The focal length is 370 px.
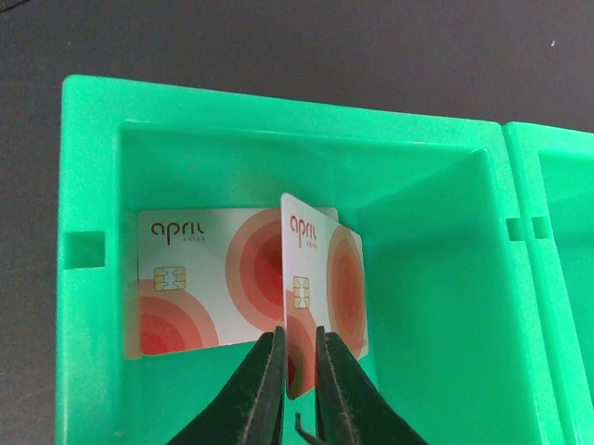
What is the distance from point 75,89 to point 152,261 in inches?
3.08

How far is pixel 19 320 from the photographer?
0.124m

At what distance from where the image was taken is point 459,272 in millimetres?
118

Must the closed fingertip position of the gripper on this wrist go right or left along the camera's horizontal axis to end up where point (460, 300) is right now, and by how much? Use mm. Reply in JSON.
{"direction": "right", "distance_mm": 53}

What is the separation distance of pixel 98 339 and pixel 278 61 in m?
0.158

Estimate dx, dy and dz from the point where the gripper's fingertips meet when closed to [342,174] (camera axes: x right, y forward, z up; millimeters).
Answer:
(14, 24, 50)

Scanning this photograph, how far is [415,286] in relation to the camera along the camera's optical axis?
13.9 cm

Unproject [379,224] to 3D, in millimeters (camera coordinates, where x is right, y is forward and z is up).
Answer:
(35, 159, 0)

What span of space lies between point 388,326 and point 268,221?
6.8cm

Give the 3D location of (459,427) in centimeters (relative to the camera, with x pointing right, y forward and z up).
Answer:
(5.4, 12.0, -6.8)

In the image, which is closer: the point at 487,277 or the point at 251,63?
the point at 487,277

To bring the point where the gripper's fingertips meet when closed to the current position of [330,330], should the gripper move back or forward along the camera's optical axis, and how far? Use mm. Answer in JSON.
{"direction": "forward", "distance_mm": 26}

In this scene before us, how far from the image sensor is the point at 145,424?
0.419 ft

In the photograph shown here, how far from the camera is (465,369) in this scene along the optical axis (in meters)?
0.117

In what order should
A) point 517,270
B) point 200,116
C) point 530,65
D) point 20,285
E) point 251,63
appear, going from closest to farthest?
point 200,116, point 517,270, point 20,285, point 251,63, point 530,65

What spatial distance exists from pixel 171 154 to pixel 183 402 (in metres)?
0.095

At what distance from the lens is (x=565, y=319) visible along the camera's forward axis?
0.339ft

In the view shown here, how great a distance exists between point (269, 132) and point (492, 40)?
0.240 metres

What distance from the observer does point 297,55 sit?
0.187 m

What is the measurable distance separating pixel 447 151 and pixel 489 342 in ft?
0.192

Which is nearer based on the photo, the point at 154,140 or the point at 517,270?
the point at 154,140

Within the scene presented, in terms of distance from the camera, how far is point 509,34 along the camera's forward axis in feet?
0.838

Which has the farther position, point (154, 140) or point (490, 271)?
point (490, 271)

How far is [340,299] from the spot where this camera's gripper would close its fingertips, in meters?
0.043

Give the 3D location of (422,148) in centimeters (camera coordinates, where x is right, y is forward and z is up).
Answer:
(3.5, 10.3, 2.2)

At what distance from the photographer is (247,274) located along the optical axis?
0.149 meters

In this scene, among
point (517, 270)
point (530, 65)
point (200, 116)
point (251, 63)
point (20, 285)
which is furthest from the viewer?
point (530, 65)
